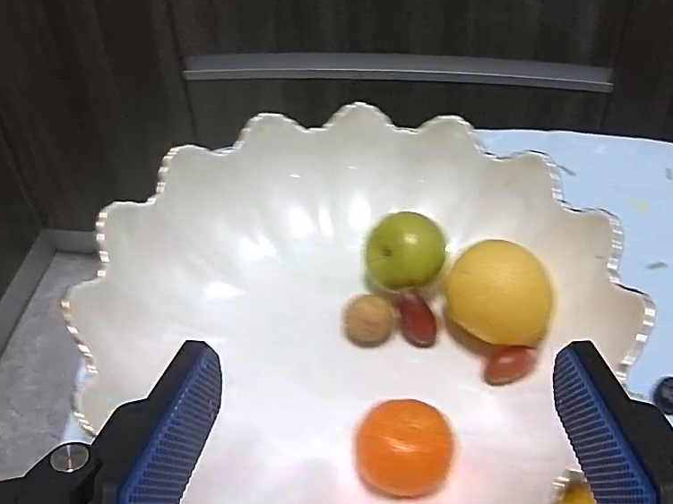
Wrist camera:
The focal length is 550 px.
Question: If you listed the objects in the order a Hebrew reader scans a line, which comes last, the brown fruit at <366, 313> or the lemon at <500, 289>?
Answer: The brown fruit.

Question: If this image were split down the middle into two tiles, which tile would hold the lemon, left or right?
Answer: Right.

